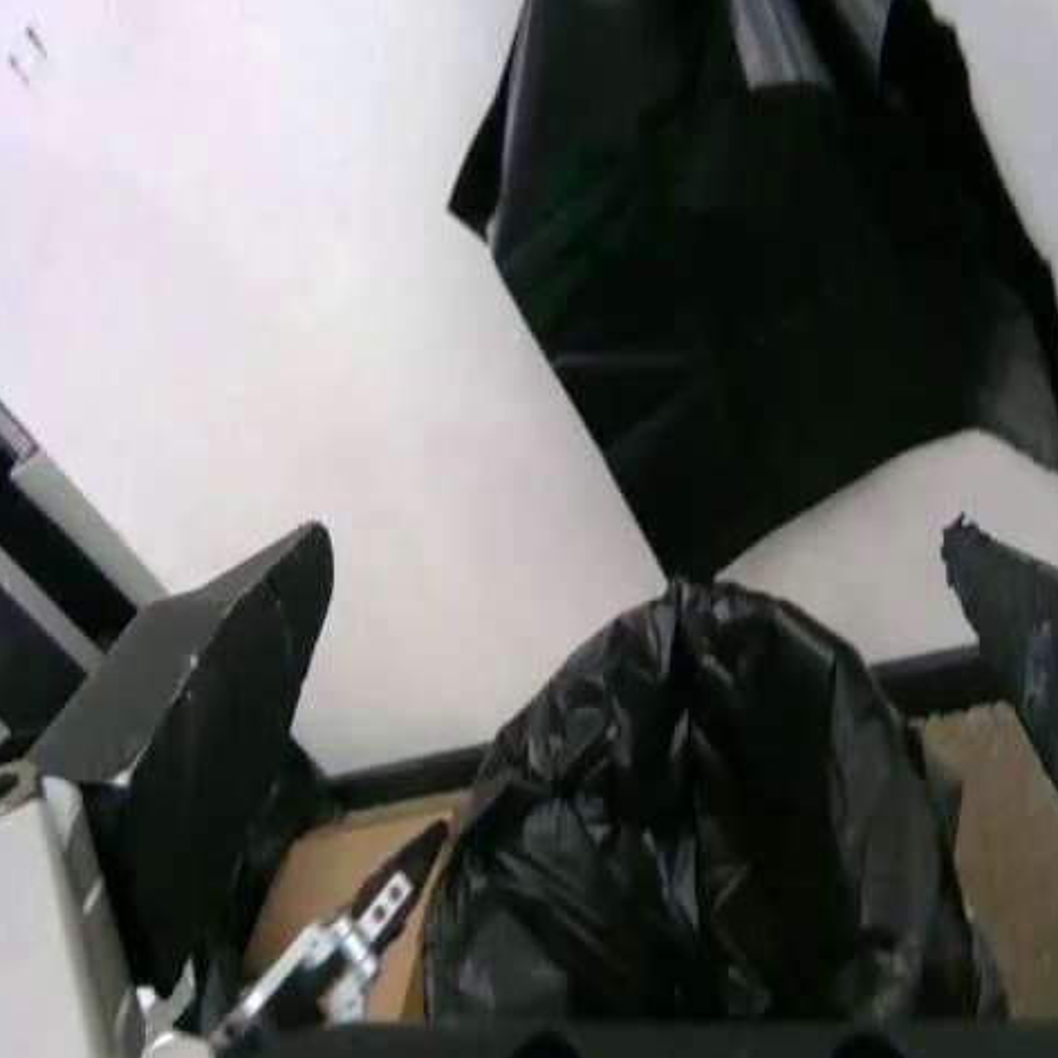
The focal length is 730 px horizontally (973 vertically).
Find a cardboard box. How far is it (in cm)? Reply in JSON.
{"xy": [326, 866], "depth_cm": 88.2}
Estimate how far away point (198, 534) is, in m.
0.80
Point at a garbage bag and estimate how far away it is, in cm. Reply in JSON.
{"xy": [738, 205], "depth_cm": 42.2}
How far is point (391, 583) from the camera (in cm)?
74.7
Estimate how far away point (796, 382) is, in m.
0.48
